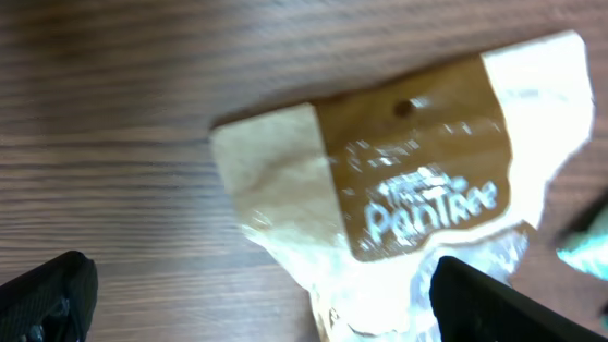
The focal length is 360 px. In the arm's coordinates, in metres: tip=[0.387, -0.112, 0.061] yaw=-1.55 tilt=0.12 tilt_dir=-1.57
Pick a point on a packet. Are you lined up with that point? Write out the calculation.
Packet: pixel (386, 178)
Where the gripper would land: (240, 162)
Error right in the picture ≈ 0.054 m
Error up in the picture ≈ 0.003 m
Picture right, in the arm's axes = (cos(yaw), sin(yaw)) = (cos(-1.55), sin(-1.55)) = (0.021, -1.000)
Picture up, in the arm's axes = (-sin(yaw), cos(yaw)) = (1.000, 0.021)
Move = error right × picture right + error up × picture up = 0.054 × (0.021, -1.000) + 0.003 × (1.000, 0.021) = (0.004, -0.054) m
Target = tip + move = (0.387, -0.112) + (0.004, -0.054) = (0.391, -0.166) m
Length of the move = √(0.004² + (-0.054)²) = 0.054 m
Lined up (within 0.02 m)? 0.054 ≥ 0.02, so no
